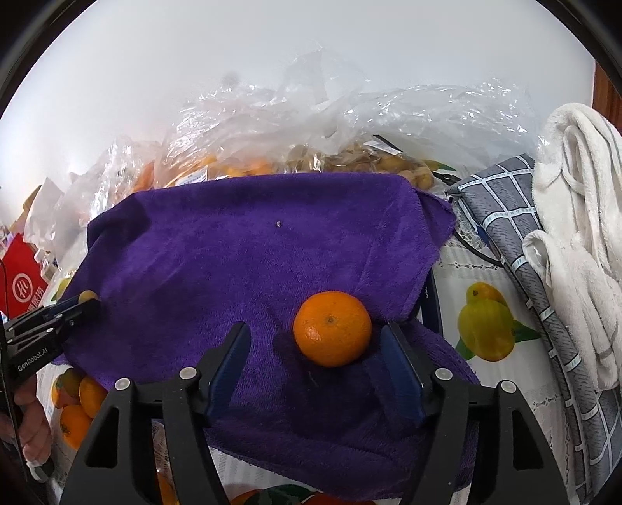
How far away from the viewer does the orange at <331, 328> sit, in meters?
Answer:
0.112
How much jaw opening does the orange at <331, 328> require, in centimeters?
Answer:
4.0
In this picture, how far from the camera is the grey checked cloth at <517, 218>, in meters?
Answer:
0.146
